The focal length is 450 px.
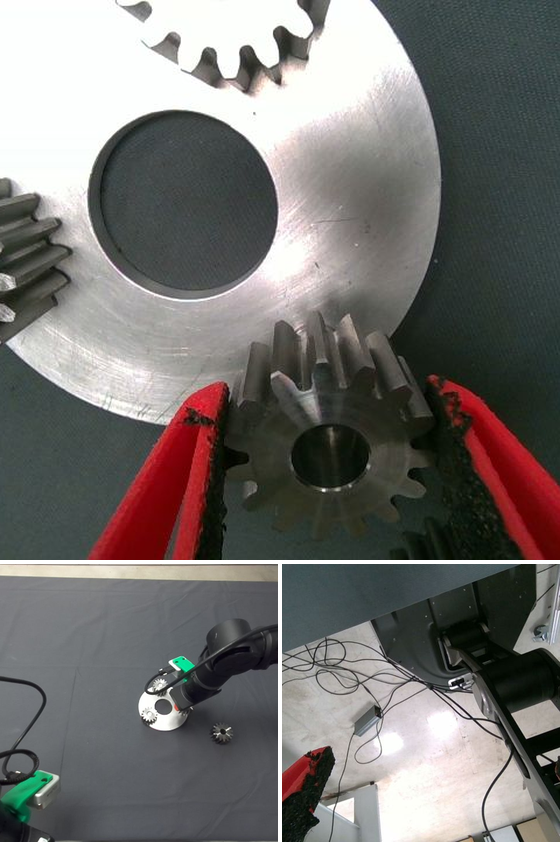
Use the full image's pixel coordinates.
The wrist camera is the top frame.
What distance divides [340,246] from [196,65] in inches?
2.29

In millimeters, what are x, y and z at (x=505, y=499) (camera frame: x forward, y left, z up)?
(65, -33, -32)

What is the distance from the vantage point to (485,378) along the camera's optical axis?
5.50 inches

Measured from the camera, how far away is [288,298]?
0.125 metres

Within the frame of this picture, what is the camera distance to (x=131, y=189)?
12.3 centimetres

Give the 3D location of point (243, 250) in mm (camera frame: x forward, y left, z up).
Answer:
(127, 10, 8)

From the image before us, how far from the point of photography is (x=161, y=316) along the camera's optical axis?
0.420 feet

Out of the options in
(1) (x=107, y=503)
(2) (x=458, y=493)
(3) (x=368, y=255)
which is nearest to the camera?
(2) (x=458, y=493)

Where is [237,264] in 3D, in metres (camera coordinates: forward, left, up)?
(0.129, 0.012, 0.005)

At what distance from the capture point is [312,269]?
4.83 inches

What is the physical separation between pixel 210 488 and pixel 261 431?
16mm

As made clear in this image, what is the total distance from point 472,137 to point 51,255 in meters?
0.114

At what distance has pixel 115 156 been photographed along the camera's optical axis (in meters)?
0.120

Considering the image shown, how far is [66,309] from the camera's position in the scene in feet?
0.417

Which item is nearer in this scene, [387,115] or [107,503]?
[387,115]

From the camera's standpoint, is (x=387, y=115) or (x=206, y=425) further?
(x=387, y=115)

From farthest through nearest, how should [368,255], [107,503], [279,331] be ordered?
[107,503], [368,255], [279,331]

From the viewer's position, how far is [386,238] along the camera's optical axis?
0.121m

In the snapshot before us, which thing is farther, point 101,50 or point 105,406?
point 105,406

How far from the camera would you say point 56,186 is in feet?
0.383

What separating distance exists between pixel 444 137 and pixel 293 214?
46 mm

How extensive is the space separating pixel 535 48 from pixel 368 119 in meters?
0.049
